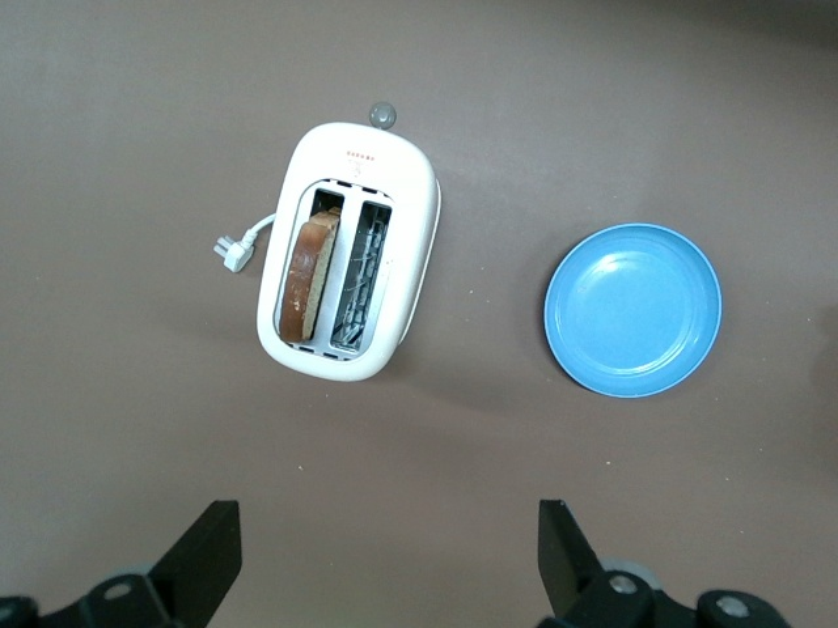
the blue plate at (x=633, y=309) how wide
Roughly is fine. Roughly 20 cm.
Estimate the real-world distance between the toaster at (x=351, y=249) and the blue plate at (x=633, y=309). Roughly is fine. Roughly 34 cm.
Which of the blue plate at (x=633, y=309) or the toaster at (x=351, y=249) is the shorter distance from the camera? The toaster.
